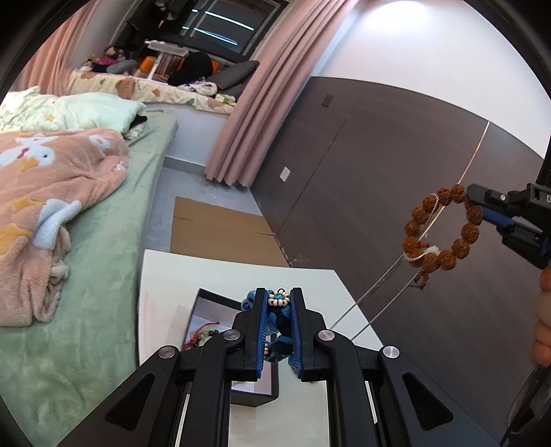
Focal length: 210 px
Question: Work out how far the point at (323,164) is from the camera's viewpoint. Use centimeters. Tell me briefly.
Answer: From the viewpoint of this photo, the point at (323,164) is 114cm away.

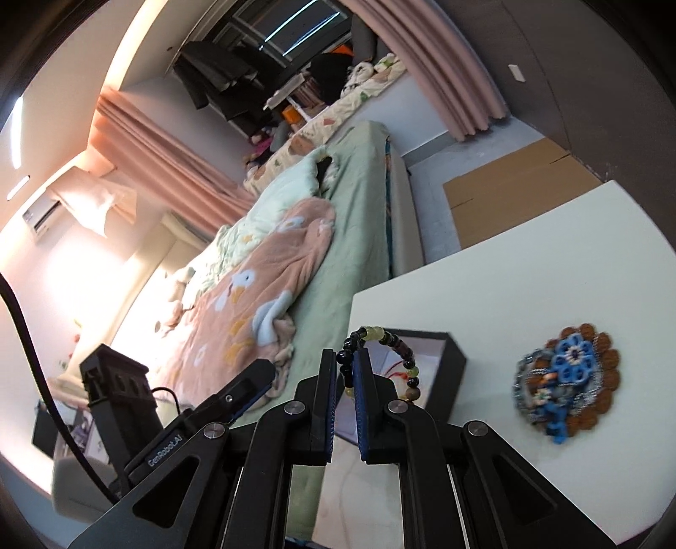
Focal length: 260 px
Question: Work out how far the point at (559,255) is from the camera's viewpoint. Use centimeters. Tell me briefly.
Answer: From the viewpoint of this photo, the point at (559,255) is 20cm away.

